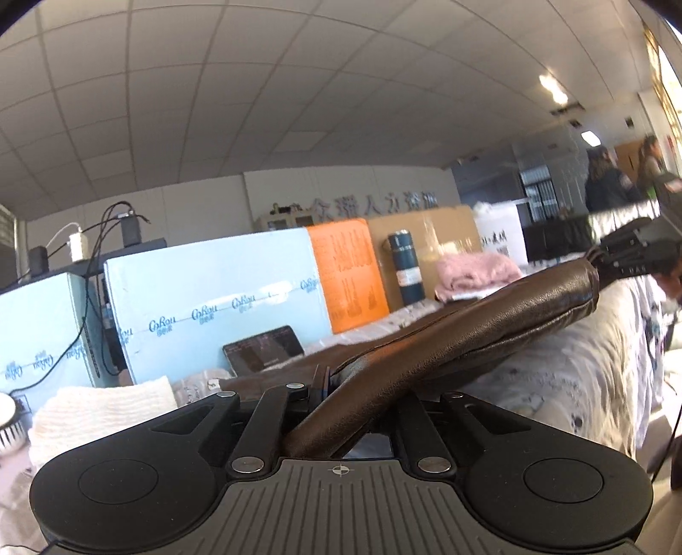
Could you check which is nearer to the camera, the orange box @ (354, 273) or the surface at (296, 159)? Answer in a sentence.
Checking the orange box @ (354, 273) against the surface at (296, 159), the one with less depth is the orange box @ (354, 273).
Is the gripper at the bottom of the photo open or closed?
It looks closed or nearly closed, with its jaws close together around the brown material.
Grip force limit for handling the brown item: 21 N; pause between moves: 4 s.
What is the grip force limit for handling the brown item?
21 N
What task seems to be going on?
A brown leather-like item is being handled with grippers over a cluttered table, perhaps to spread or fold it.
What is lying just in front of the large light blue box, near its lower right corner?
It is a dark, flat, rectangular device that looks like a phone or small tablet.
